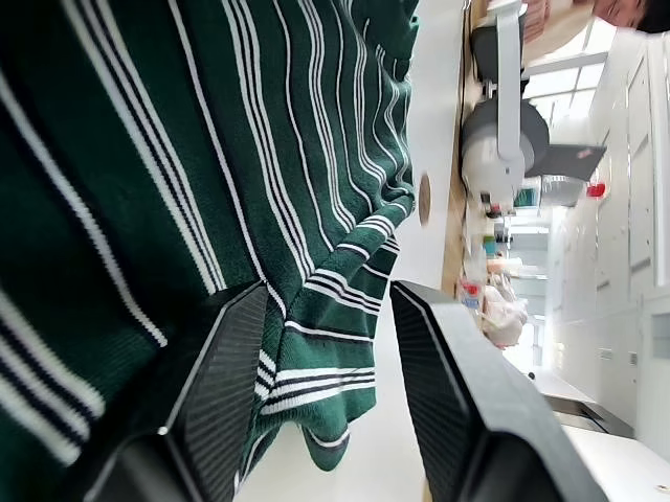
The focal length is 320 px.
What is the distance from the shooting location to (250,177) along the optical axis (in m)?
0.100

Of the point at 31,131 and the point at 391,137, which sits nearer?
the point at 31,131

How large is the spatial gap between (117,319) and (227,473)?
0.135 ft

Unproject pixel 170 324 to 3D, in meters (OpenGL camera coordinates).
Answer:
(-0.038, -0.013, -0.075)

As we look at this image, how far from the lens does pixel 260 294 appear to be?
9.7 centimetres

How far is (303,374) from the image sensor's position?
0.379 feet

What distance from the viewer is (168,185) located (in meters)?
0.076

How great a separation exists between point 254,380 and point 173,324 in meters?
0.029

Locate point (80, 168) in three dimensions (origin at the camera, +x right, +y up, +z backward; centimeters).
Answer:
(-4.8, 1.9, -6.0)

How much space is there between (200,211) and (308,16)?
0.087m

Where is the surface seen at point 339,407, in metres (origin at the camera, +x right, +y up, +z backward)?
(0.003, -0.056, -0.130)

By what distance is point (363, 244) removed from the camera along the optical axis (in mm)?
146

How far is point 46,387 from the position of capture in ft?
0.183

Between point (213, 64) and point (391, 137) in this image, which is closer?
point (213, 64)

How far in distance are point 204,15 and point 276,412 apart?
0.114 meters

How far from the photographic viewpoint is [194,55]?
0.080 metres

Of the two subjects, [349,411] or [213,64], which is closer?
[213,64]

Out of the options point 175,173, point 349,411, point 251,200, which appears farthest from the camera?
point 349,411

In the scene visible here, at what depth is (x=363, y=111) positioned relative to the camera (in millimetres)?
165

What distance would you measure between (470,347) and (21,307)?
8.1cm

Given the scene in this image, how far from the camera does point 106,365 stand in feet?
0.209

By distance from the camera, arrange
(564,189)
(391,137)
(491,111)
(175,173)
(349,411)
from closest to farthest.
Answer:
(175,173)
(349,411)
(391,137)
(491,111)
(564,189)

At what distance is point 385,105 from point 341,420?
0.554ft
